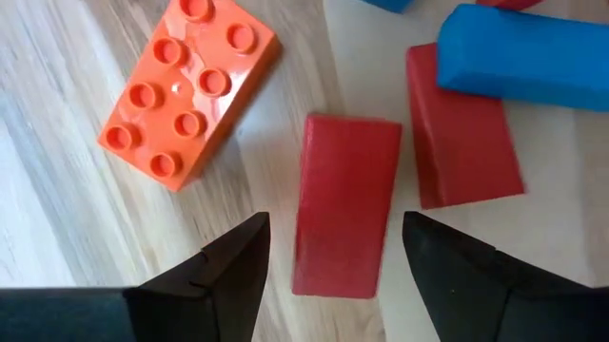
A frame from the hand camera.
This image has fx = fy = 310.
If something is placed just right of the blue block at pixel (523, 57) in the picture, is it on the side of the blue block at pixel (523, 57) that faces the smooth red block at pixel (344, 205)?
no
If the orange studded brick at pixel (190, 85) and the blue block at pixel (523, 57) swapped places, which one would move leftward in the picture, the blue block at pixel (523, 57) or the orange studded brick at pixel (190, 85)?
the blue block
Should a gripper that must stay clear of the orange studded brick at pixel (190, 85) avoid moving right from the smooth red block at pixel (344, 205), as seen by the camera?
no
